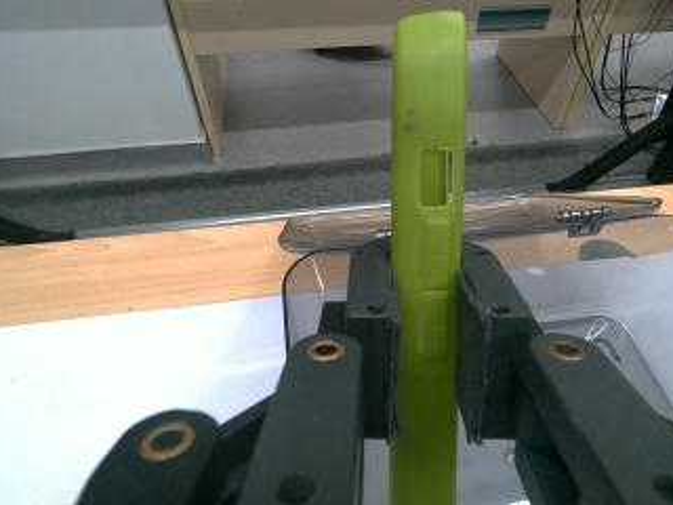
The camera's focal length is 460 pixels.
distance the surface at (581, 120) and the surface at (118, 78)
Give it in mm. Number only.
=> 1563
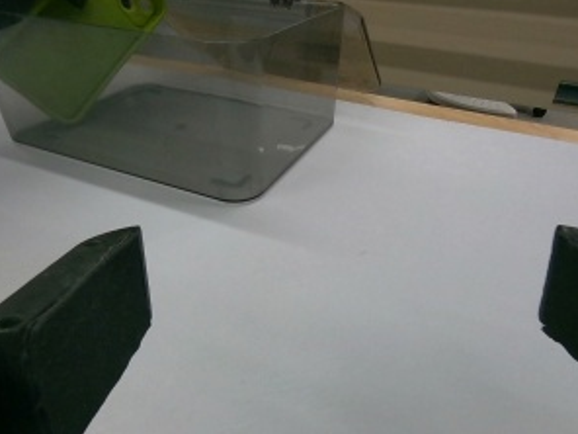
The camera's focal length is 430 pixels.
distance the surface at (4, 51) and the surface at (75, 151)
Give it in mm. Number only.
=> 75
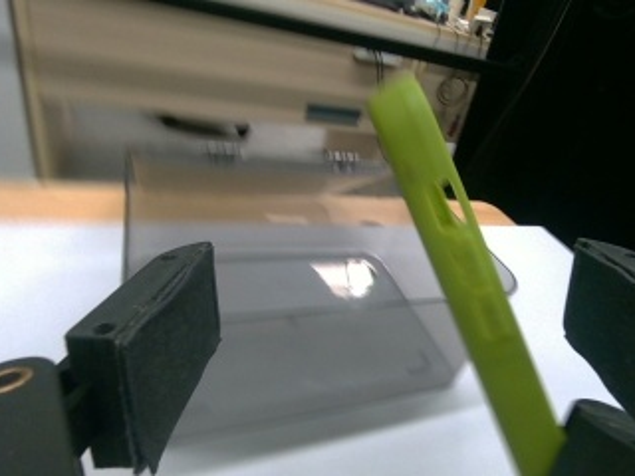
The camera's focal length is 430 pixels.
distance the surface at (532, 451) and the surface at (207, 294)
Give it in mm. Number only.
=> 85
